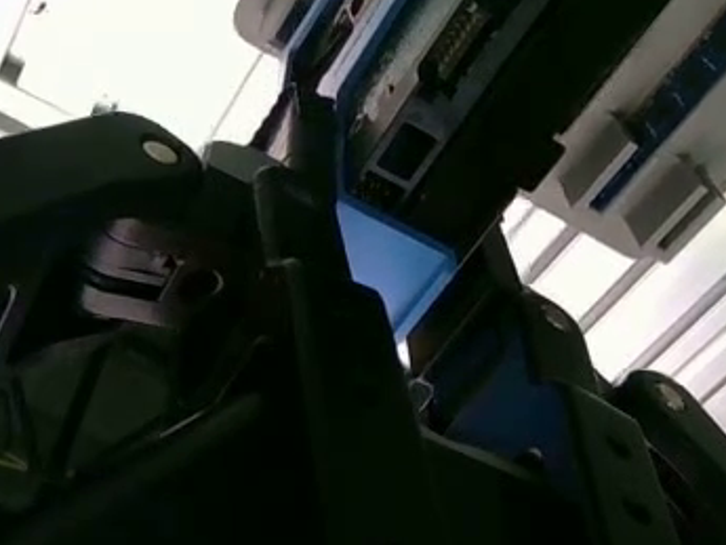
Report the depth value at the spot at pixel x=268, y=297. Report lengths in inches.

Approx. 3.7 inches

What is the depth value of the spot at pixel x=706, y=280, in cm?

Approx. 39.3 centimetres

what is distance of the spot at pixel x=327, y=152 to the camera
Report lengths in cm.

Approx. 13.0 centimetres

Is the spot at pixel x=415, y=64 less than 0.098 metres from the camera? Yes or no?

No

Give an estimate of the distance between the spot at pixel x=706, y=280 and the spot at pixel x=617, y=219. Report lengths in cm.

Approx. 6.5 centimetres

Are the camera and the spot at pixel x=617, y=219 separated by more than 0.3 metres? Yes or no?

Yes

